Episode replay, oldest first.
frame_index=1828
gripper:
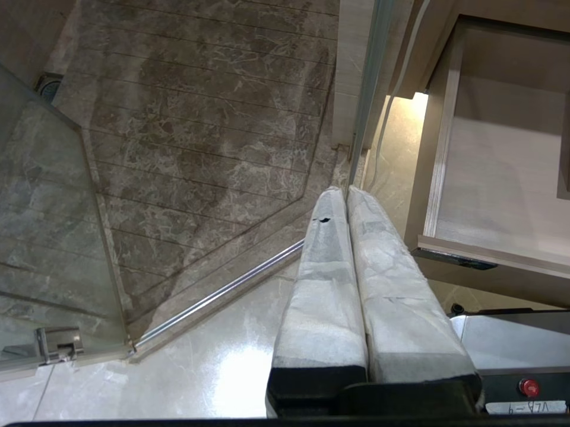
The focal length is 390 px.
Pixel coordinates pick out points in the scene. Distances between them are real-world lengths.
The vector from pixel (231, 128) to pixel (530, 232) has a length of 52.5 cm.
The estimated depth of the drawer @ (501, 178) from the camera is 53.9 cm.
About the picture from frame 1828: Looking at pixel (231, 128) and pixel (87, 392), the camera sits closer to pixel (87, 392).
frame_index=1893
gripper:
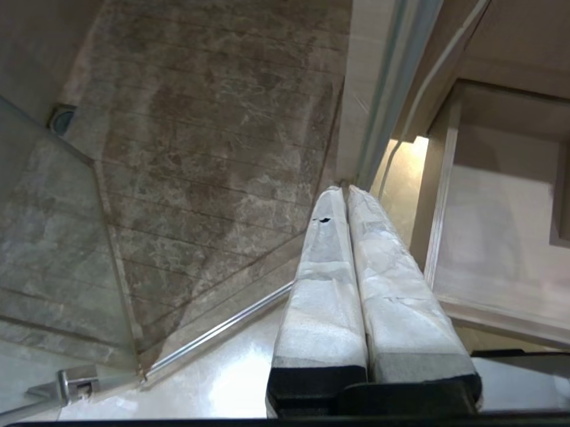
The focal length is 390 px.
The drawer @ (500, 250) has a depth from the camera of 56.4 cm.
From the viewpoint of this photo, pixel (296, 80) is 81.8 cm away.
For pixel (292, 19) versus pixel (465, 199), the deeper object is pixel (292, 19).
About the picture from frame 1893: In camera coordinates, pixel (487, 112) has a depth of 56.2 cm.
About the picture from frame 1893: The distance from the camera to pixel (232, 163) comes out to 77.4 cm.
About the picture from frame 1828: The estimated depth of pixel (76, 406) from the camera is 63.2 cm.
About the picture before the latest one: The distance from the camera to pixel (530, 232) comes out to 52.0 cm.
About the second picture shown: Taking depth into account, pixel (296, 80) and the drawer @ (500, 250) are 51.0 cm apart.
